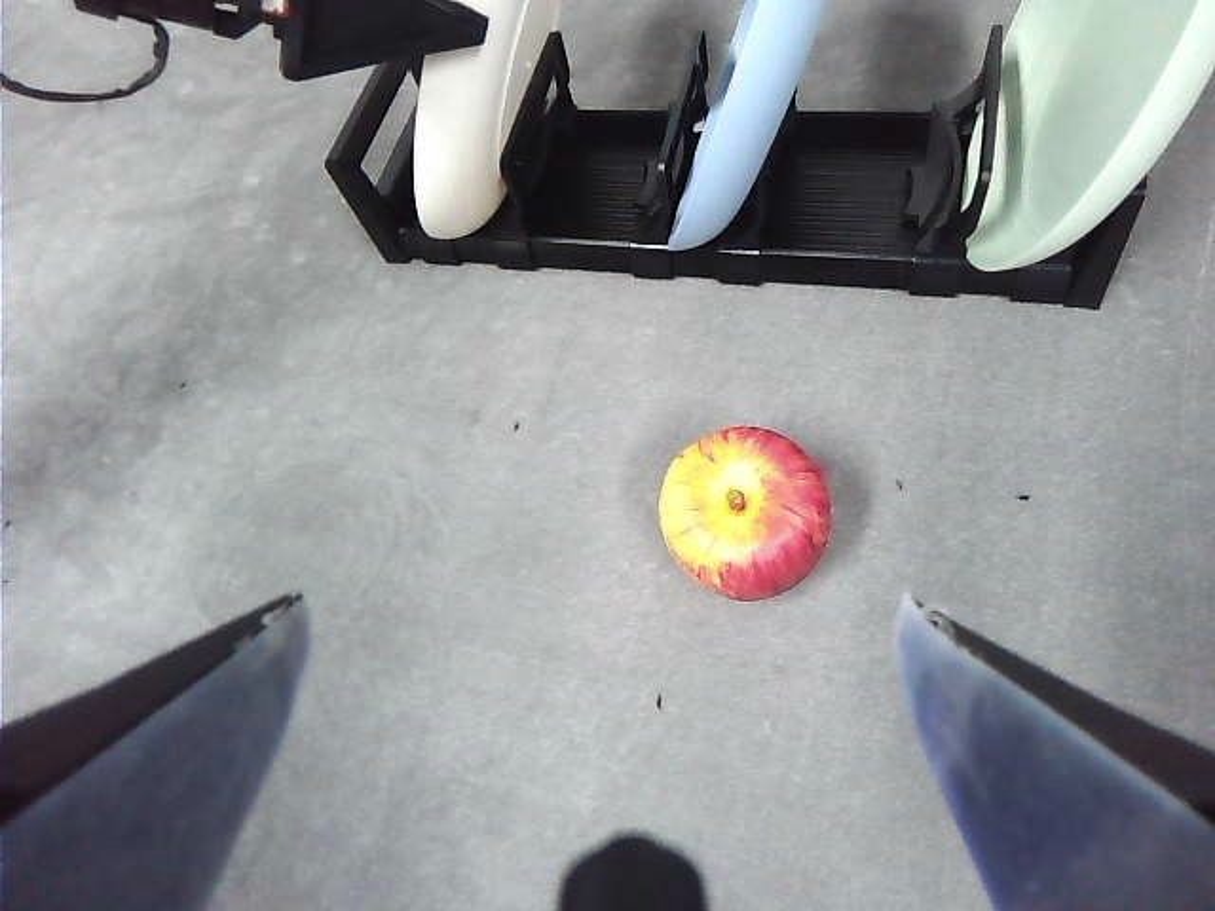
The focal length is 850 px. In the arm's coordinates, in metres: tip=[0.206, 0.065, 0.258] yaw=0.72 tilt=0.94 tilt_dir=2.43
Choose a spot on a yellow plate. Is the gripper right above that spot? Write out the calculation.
Yellow plate: pixel (475, 114)
Spot straight below the gripper: (729, 842)
Error right in the picture ≈ -0.088 m
Error up in the picture ≈ 0.283 m
Picture right, in the arm's axes = (cos(yaw), sin(yaw)) = (cos(0.72), sin(0.72)) = (0.752, 0.659)
Picture up, in the arm's axes = (-sin(yaw), cos(yaw)) = (-0.659, 0.752)
Move = error right · picture right + error up · picture up = -0.088 · (0.752, 0.659) + 0.283 · (-0.659, 0.752) = (-0.253, 0.155) m
New position = tip + move = (0.206, 0.065) + (-0.253, 0.155) = (-0.047, 0.220) m
Length of the move = √((-0.253)² + 0.155²) = 0.297 m
Lined up (within 0.02 m)? 0.297 ≥ 0.02, so no
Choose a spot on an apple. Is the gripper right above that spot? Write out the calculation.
Apple: pixel (743, 511)
Spot straight below the gripper: (729, 842)
Error right in the picture ≈ 0.017 m
Error up in the picture ≈ 0.113 m
Picture right, in the arm's axes = (cos(yaw), sin(yaw)) = (cos(0.72), sin(0.72)) = (0.752, 0.659)
Picture up, in the arm's axes = (-sin(yaw), cos(yaw)) = (-0.659, 0.752)
Move = error right · picture right + error up · picture up = 0.017 · (0.752, 0.659) + 0.113 · (-0.659, 0.752) = (-0.062, 0.096) m
New position = tip + move = (0.206, 0.065) + (-0.062, 0.096) = (0.144, 0.161) m
Length of the move = √((-0.062)² + 0.096²) = 0.114 m
Lined up (within 0.02 m)? 0.114 ≥ 0.02, so no
